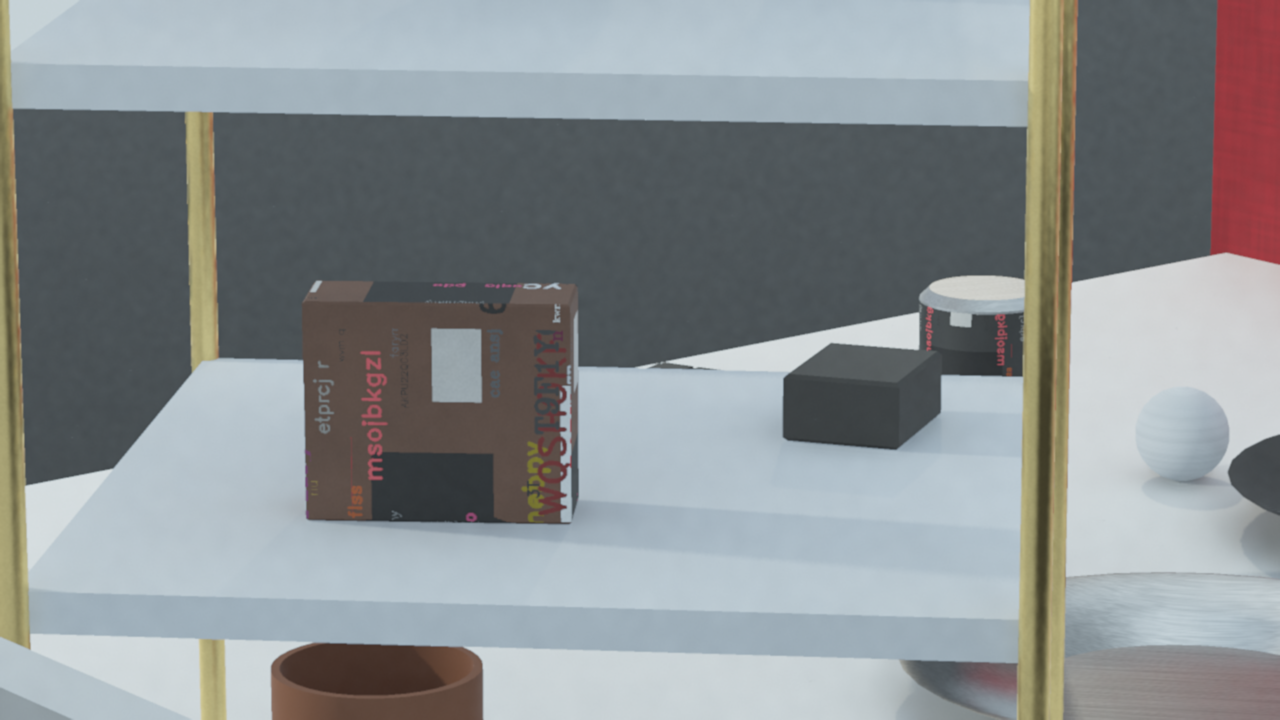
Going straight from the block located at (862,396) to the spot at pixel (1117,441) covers 2 feet.
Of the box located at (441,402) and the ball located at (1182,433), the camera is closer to the box.
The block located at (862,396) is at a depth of 5 feet.
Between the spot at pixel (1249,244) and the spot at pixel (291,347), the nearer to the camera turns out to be the spot at pixel (1249,244).
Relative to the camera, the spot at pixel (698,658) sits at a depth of 6 feet.
